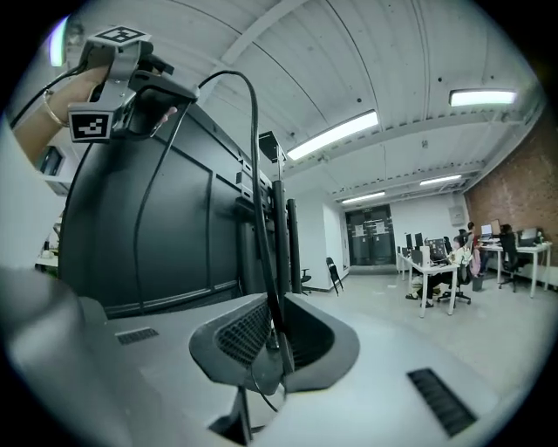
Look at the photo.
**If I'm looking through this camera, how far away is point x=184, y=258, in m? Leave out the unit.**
0.24

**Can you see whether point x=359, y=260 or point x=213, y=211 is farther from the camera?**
point x=359, y=260

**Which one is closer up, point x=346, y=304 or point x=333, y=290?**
point x=346, y=304

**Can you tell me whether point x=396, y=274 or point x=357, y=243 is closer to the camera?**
point x=396, y=274

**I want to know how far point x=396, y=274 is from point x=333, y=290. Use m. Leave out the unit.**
2.77

